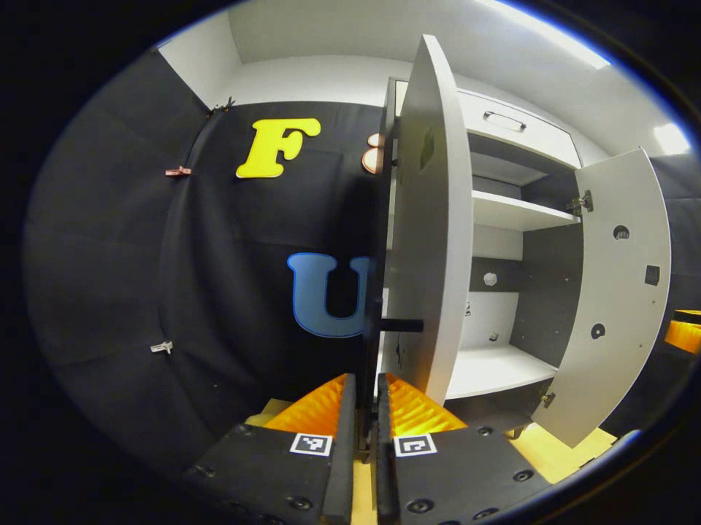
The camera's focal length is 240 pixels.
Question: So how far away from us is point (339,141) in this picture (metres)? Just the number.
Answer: 0.766

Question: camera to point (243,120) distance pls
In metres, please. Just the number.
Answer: 0.734

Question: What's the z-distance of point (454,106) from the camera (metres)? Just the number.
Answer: 0.112

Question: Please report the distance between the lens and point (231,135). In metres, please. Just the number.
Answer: 0.726

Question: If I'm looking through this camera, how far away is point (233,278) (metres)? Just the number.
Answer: 0.727

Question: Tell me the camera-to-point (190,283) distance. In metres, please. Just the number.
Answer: 0.708

